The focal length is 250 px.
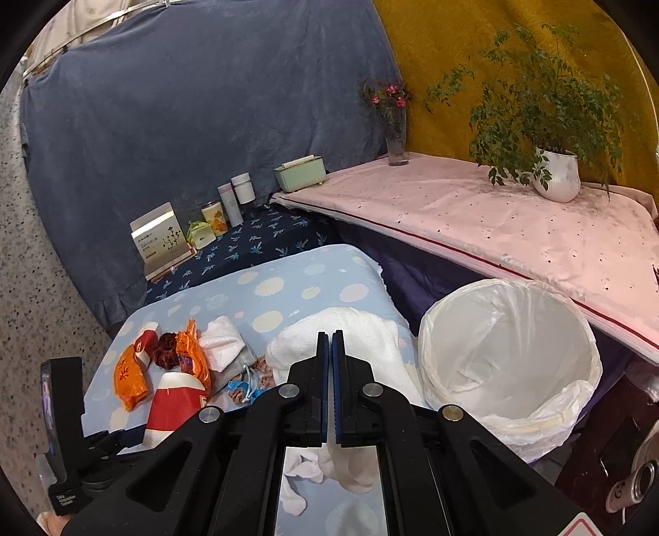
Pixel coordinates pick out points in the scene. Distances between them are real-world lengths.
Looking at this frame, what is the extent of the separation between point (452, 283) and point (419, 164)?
25.33 inches

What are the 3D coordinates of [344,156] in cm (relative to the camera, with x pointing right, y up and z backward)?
(6.6, 60.5, -118.2)

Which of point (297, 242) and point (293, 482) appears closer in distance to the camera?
point (293, 482)

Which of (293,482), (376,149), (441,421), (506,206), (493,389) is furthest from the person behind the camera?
(376,149)

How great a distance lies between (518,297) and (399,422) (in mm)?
377

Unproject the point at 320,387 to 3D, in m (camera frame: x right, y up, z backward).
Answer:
(-0.004, -0.037, -0.080)

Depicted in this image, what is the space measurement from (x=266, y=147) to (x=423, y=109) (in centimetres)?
73.7

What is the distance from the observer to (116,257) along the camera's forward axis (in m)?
0.769

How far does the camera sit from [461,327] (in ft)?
1.191

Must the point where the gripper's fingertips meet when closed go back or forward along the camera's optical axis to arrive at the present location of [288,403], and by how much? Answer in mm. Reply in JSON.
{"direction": "back", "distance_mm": 60}

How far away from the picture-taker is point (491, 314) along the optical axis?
35.4 cm

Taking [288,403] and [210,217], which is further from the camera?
[210,217]

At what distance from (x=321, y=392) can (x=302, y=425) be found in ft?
0.048

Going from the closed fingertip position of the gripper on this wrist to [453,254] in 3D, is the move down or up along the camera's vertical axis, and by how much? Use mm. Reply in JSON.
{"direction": "up", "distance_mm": 77}

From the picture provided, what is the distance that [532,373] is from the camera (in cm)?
31.2

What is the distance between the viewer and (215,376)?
0.998 ft

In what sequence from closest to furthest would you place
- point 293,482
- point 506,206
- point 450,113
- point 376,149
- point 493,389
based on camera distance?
point 293,482 → point 493,389 → point 506,206 → point 450,113 → point 376,149

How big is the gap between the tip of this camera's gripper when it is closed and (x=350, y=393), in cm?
5.3

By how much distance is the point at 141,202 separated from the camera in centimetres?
80.5

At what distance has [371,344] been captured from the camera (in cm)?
13.0

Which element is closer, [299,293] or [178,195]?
[299,293]

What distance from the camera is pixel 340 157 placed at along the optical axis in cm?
117.3

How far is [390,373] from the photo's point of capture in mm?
123

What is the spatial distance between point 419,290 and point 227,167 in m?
0.905

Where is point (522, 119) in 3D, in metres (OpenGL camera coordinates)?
(0.517, 0.428, -0.444)

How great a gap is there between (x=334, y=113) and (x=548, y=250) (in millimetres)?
1085

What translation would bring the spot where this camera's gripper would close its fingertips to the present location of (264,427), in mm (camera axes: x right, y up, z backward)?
(-19, -3, 71)
